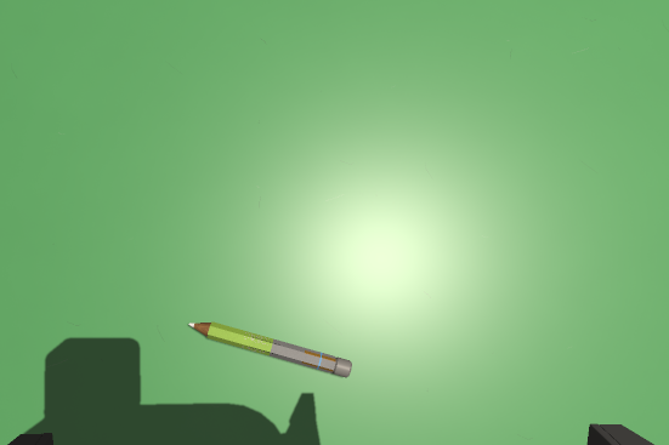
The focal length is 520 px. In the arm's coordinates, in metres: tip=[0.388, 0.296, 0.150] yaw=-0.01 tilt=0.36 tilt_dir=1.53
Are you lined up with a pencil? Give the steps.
Pencil: pixel (275, 348)
Going straight down, the gripper lands at: (285, 357)
Error right in the image ≈ -0.006 m
Error up in the image ≈ 0.005 m
Image right, in the arm's axes = (cos(yaw), sin(yaw)) = (cos(-0.01), sin(-0.01)) = (1.000, -0.010)
Image up, in the arm's axes = (-sin(yaw), cos(yaw)) = (0.010, 1.000)
Move = error right · image right + error up · image up = -0.006 · (1.000, -0.010) + 0.005 · (0.010, 1.000) = (-0.006, 0.005) m
Goal = tip + move = (0.388, 0.296) + (-0.006, 0.005) = (0.382, 0.301) m
Distance to move = √((-0.006)² + 0.005²) = 0.008 m
Lined up (within 0.02 m)? 0.008 < 0.02, so yes
